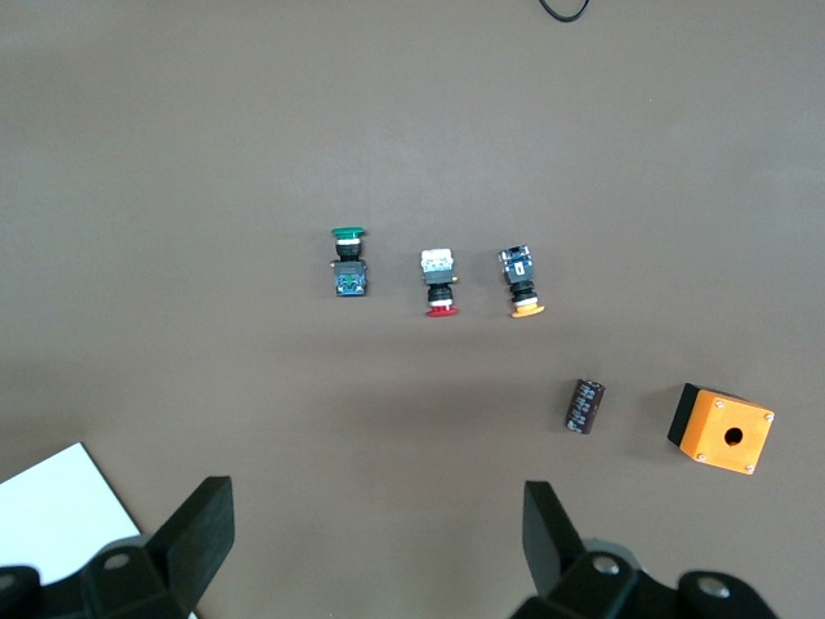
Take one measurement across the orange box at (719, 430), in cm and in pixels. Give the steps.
Physical span ~ 8.2 cm
Edges: (708, 463), (732, 395)
Span in pixels = sqrt((732 - 708)**2 + (463 - 395)**2) = 72 px
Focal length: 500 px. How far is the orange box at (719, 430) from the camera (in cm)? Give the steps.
Depth = focal length * physical span / span in pixels = 500 * 8.2 / 72 = 56.9 cm
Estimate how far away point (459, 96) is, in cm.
57.4
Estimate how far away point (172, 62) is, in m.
0.57
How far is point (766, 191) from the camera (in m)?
0.58
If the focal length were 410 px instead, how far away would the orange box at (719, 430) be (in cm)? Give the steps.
Depth = focal length * physical span / span in pixels = 410 * 8.2 / 72 = 46.7 cm
